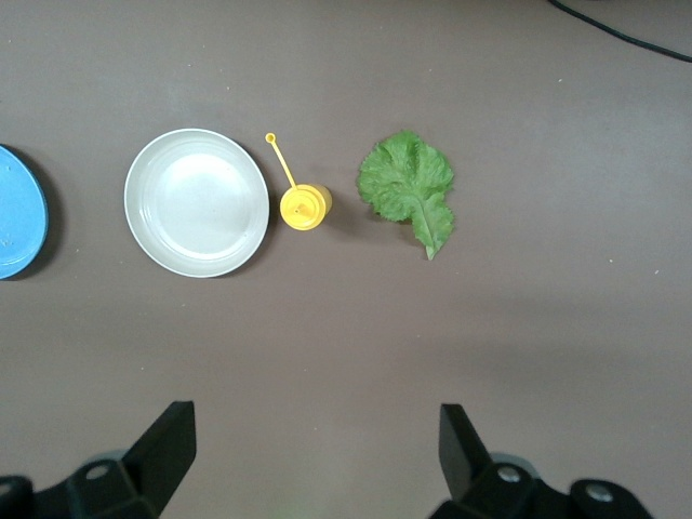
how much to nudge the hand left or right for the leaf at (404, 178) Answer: Maybe 88 millimeters to the right.
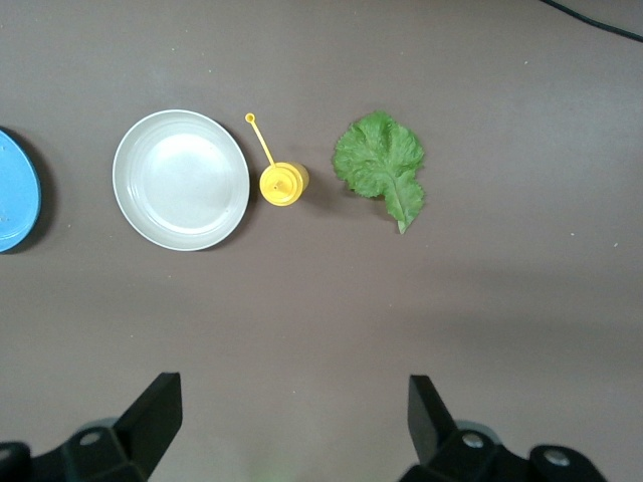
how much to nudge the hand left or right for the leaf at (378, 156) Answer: Maybe 90 millimeters to the right.
